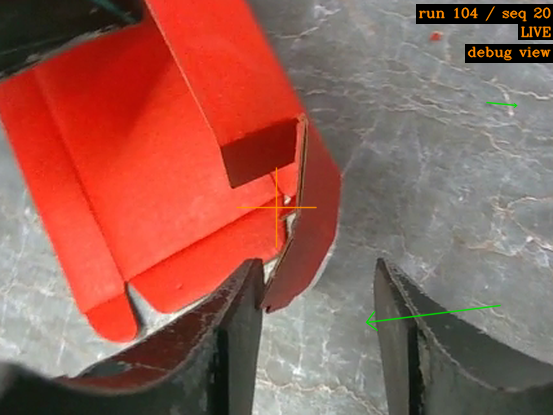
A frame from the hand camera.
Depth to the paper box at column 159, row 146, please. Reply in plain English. The estimated depth of the paper box at column 159, row 146 from the camera is 22.7 cm.
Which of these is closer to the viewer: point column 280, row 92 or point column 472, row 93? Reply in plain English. Of point column 280, row 92 and point column 472, row 93, nearest the camera position is point column 280, row 92.
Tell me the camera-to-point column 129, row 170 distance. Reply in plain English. Point column 129, row 170 is at a depth of 23.0 cm.
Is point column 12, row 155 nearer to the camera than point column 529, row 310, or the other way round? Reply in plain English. Out of point column 529, row 310 and point column 12, row 155, closest to the camera is point column 529, row 310.
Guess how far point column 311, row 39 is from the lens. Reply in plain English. Looking through the camera, point column 311, row 39 is about 21.4 cm away.
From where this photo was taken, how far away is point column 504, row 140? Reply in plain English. Relative to the camera, point column 504, row 140 sits at a depth of 19.0 cm.
